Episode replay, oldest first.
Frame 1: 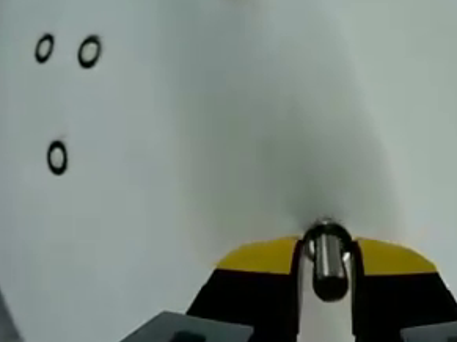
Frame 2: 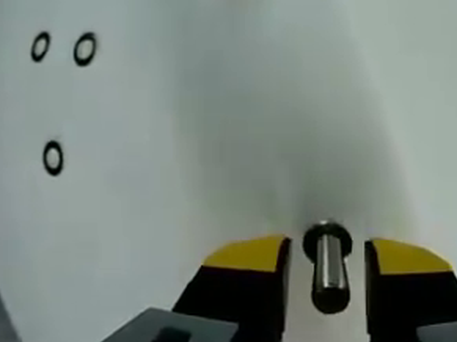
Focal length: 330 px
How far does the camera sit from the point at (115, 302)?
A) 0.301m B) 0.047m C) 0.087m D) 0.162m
D)
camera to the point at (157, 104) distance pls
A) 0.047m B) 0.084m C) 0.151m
C)
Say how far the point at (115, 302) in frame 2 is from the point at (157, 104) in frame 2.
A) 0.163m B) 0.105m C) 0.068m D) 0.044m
B)
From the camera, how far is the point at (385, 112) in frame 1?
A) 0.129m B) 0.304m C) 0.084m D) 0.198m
A)
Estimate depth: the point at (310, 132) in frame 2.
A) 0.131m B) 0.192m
A)
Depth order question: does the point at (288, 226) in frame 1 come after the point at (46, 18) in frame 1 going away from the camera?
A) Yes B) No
B)
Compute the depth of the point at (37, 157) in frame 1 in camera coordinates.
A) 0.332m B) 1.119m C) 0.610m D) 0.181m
D)
